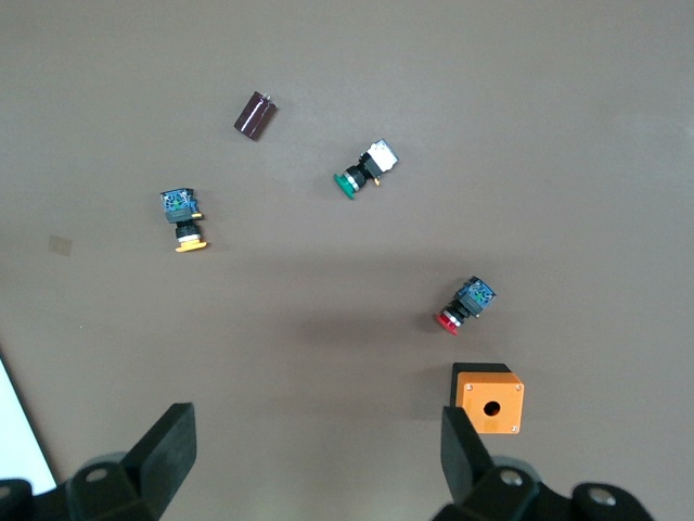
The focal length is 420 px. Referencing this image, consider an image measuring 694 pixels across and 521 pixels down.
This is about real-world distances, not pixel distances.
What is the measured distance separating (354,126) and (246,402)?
0.411 m

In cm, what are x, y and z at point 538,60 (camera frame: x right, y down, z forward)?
(23.3, -25.0, 51.5)

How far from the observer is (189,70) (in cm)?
51.9

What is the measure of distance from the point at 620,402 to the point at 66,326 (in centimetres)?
79.8

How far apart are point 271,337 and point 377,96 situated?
34.9cm

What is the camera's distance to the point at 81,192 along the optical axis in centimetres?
54.9

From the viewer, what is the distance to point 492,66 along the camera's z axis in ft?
1.694

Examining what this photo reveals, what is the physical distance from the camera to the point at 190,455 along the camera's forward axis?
145 millimetres

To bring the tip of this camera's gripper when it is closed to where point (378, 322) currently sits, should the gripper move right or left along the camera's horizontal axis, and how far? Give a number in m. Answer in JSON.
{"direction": "right", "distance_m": 0.051}

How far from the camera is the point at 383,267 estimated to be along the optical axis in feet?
1.857

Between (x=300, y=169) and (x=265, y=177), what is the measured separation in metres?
0.048

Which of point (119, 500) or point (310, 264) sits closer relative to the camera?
point (119, 500)

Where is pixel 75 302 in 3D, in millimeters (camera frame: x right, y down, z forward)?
(-381, 56, 577)

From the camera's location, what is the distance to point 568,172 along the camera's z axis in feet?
1.772

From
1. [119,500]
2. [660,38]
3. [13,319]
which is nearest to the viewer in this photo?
[119,500]

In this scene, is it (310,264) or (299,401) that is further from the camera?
(299,401)

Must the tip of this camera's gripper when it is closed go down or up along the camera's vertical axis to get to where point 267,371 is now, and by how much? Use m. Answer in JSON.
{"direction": "down", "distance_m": 0.096}

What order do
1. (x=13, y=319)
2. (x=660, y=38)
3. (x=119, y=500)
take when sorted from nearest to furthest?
(x=119, y=500) → (x=660, y=38) → (x=13, y=319)

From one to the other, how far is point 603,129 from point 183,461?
1.947ft

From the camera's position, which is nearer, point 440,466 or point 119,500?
point 119,500

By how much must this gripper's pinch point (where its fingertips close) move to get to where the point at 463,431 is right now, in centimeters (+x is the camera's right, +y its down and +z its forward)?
(4.6, -0.8, -3.6)

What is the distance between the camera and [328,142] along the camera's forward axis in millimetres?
535

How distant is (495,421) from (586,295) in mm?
212

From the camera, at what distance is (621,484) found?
2.055ft

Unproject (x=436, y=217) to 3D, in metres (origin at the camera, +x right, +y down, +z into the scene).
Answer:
(0.114, -0.059, 0.552)

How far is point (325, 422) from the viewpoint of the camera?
2.001 feet

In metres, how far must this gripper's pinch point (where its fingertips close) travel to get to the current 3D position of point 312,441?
0.497
